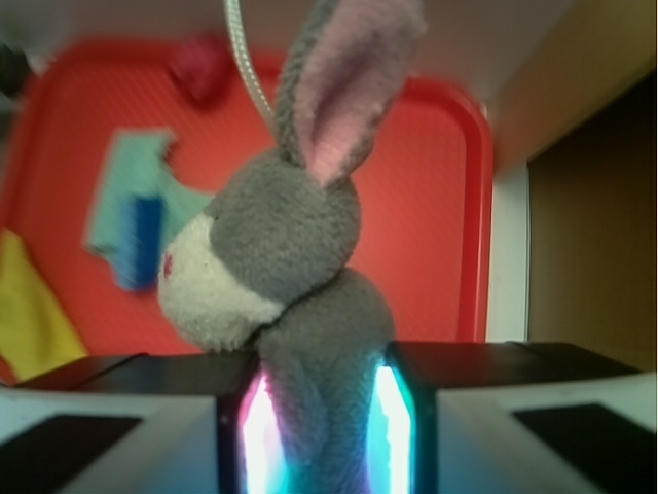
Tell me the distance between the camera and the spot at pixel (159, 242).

26.1 centimeters

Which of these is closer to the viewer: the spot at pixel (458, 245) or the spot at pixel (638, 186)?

the spot at pixel (638, 186)

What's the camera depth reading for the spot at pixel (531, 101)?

24.9 centimeters

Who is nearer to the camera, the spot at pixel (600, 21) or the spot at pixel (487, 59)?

the spot at pixel (600, 21)

